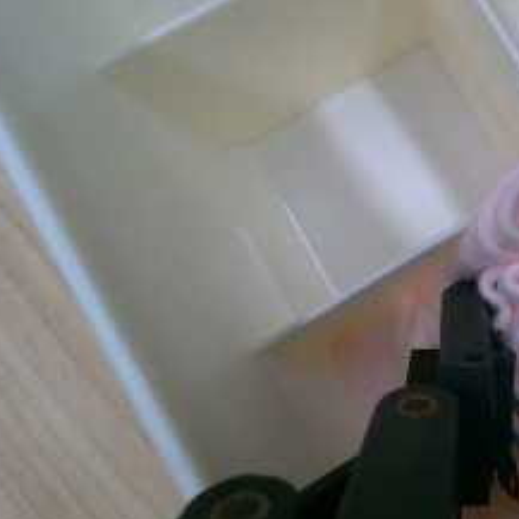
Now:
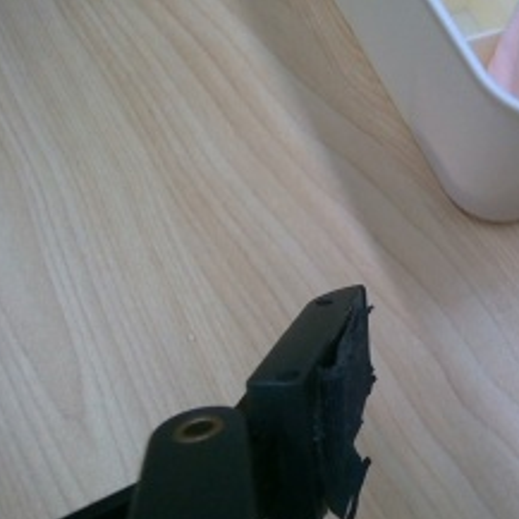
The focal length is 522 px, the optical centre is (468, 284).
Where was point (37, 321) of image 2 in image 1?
out of view
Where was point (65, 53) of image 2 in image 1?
out of view
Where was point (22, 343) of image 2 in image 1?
out of view
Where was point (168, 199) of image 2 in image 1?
[2, 497]
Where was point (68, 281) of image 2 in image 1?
out of view
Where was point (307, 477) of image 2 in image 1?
on the gripper
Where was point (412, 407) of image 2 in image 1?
out of view
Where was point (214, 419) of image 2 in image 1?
on the gripper
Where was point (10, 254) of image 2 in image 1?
out of view
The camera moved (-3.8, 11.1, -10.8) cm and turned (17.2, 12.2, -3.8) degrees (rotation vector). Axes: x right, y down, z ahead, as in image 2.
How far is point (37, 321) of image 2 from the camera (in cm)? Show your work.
In image 1: out of view, so can't triangulate
Depth ≈ 16.9 cm
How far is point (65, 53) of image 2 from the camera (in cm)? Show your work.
In image 1: out of view, so can't triangulate
Depth ≈ 20.4 cm
